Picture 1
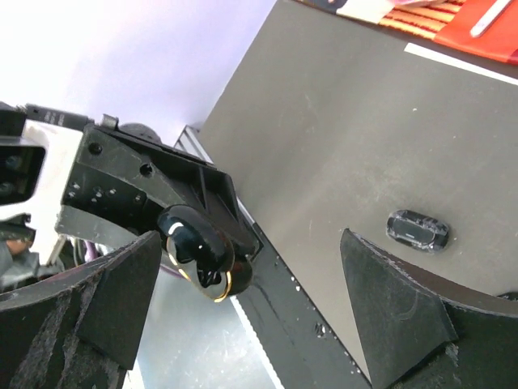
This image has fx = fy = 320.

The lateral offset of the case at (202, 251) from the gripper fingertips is 0.9 inches left.
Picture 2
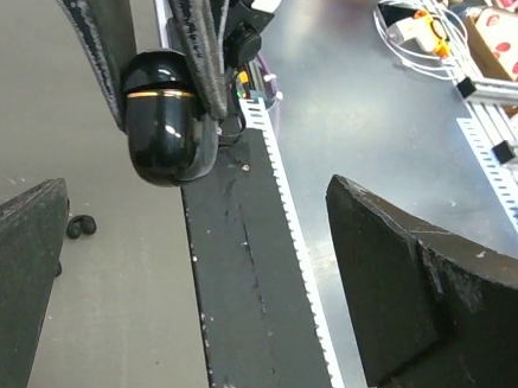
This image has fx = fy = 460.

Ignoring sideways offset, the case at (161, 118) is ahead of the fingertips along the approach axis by 0.5 inches.
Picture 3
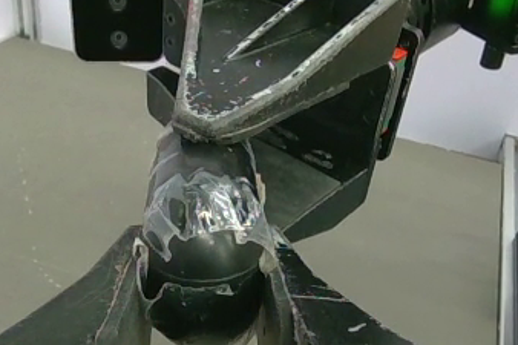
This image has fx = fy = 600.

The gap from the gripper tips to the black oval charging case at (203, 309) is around 1.7 inches.
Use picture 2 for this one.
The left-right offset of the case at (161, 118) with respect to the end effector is 0.4 inches left.
